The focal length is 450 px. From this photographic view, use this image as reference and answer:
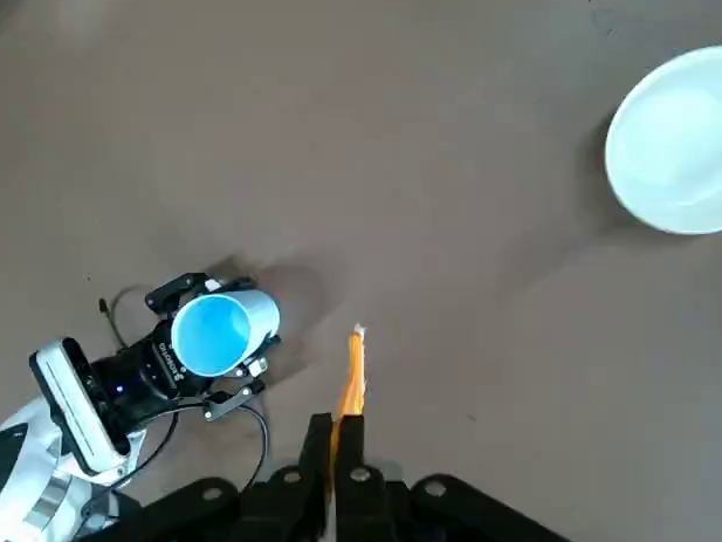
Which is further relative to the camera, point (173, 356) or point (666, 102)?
point (173, 356)

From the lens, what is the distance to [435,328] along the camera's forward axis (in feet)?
1.394

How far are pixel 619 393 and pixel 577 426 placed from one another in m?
0.048

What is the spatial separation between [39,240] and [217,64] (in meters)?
0.311

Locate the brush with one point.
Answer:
(352,383)

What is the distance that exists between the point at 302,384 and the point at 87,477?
0.209 m

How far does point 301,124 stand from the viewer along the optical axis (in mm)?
424

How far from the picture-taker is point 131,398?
42.3 cm

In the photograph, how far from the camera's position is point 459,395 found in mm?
431

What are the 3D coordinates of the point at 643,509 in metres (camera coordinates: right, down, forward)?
(0.255, 0.216, 0.402)

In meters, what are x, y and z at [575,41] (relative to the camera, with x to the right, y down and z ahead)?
(0.167, -0.179, 0.350)

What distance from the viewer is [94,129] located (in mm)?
488

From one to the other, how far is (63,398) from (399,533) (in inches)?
15.32

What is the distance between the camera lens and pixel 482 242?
0.398 metres

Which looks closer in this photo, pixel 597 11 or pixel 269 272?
pixel 597 11

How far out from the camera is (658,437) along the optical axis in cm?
38.8

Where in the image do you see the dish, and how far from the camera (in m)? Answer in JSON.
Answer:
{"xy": [681, 143], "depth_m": 0.332}

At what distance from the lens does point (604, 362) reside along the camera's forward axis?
388 millimetres

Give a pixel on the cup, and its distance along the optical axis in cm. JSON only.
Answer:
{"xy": [212, 333], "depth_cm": 43.7}

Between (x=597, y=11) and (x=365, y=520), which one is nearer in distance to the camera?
(x=365, y=520)
